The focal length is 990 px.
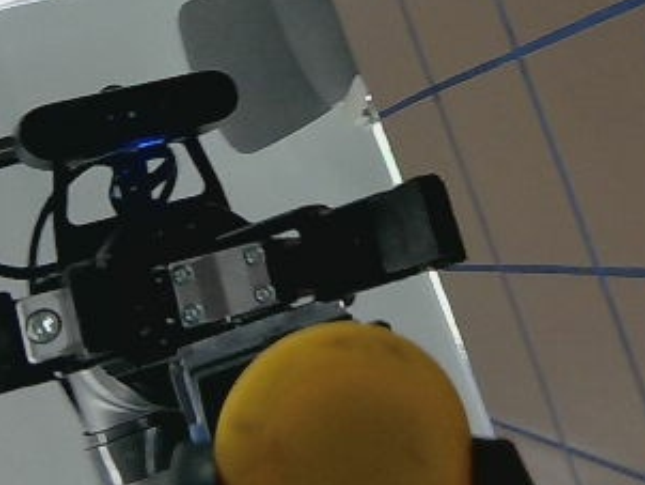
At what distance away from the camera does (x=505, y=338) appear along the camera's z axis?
4.455ft

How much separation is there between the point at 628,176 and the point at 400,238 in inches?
26.66

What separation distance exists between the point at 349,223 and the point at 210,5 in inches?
82.65

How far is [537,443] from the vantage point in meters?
1.395

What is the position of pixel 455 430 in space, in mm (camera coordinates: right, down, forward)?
(20, 28, 152)

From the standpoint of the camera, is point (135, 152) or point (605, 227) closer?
point (135, 152)

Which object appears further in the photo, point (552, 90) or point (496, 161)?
point (496, 161)

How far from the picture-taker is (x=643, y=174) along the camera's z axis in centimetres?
89.6

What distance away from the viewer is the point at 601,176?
0.967 m

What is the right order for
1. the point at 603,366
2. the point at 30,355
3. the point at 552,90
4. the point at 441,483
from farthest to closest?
the point at 603,366, the point at 552,90, the point at 30,355, the point at 441,483

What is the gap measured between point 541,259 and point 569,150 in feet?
0.622

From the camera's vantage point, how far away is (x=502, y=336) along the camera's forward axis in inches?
53.66

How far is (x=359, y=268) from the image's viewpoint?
0.303 meters

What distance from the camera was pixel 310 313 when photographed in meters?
0.289

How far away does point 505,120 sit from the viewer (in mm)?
1104

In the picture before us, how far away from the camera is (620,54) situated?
2.813ft

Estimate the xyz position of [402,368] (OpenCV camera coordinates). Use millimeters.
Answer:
(12, 19, 153)

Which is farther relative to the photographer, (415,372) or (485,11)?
(485,11)

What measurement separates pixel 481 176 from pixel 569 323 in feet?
0.657

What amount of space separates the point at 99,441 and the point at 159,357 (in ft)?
0.188

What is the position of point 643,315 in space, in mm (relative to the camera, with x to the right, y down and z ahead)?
(311, 69, 995)

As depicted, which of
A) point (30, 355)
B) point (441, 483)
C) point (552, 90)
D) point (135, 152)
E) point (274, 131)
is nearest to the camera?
point (441, 483)

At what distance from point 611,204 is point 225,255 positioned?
2.407ft
